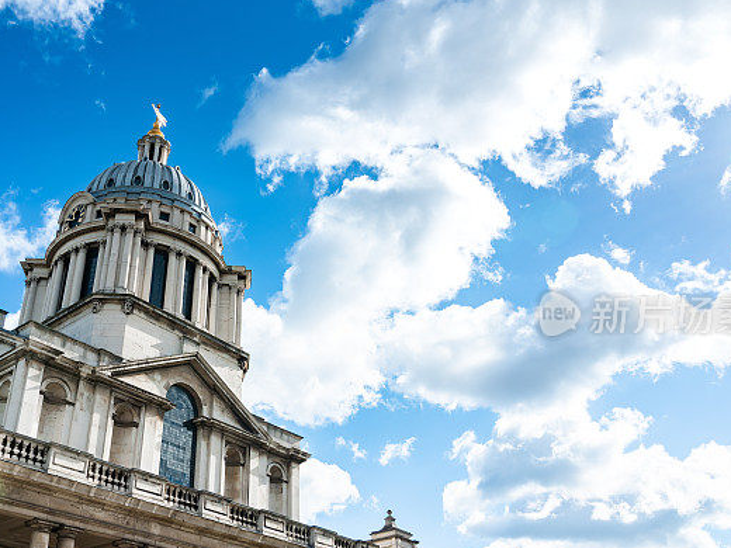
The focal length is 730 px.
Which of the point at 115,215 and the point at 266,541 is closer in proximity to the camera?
the point at 266,541

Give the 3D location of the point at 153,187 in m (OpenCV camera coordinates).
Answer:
(-14.11, -5.76, 48.07)

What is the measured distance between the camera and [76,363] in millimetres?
29940

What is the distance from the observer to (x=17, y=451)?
828 inches

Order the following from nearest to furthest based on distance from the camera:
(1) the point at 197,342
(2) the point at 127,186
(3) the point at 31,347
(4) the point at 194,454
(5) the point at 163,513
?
1. (5) the point at 163,513
2. (3) the point at 31,347
3. (4) the point at 194,454
4. (1) the point at 197,342
5. (2) the point at 127,186

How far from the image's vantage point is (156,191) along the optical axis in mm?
47425

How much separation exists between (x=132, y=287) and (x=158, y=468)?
452 inches

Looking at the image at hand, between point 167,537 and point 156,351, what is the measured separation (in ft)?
50.8

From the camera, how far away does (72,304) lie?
3846cm

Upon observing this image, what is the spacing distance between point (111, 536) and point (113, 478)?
6.40 ft

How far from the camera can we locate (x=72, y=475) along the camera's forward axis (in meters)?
21.9

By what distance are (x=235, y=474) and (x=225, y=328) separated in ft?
36.8

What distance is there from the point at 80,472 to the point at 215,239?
28.8m

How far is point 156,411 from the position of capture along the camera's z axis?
107 ft

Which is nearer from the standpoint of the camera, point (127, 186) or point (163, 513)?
point (163, 513)

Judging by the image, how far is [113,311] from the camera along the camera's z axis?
3677 cm

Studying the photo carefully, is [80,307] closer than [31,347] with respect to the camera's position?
No

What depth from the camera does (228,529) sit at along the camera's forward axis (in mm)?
25354

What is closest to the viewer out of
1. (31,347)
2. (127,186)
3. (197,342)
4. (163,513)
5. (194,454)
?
(163,513)

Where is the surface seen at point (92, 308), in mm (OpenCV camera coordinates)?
(-14183, 1765, 36816)

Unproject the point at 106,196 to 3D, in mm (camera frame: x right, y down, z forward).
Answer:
(-17005, -5128, 46965)

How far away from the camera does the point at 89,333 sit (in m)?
36.1

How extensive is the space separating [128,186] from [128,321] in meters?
14.4
